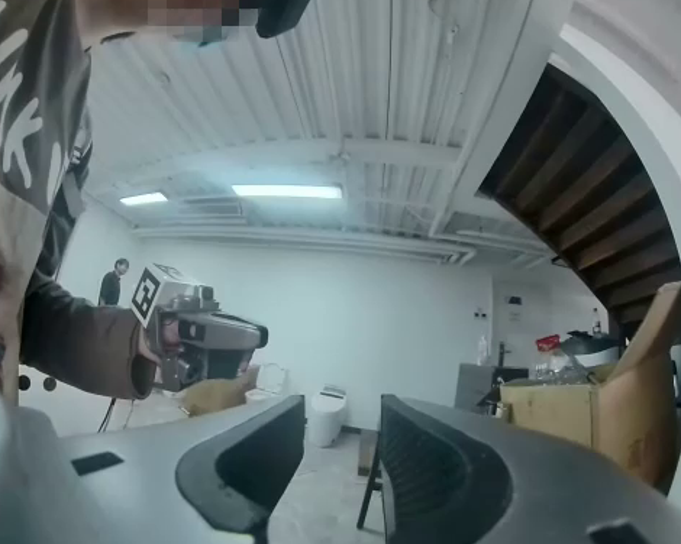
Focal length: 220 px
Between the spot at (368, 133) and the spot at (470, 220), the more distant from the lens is the spot at (470, 220).
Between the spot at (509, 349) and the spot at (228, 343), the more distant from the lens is the spot at (509, 349).
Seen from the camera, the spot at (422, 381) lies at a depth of 2.59 metres.
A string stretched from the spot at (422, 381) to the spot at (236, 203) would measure 3.49 metres.
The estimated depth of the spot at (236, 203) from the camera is 2.81 metres.
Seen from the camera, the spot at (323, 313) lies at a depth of 3.00 metres.
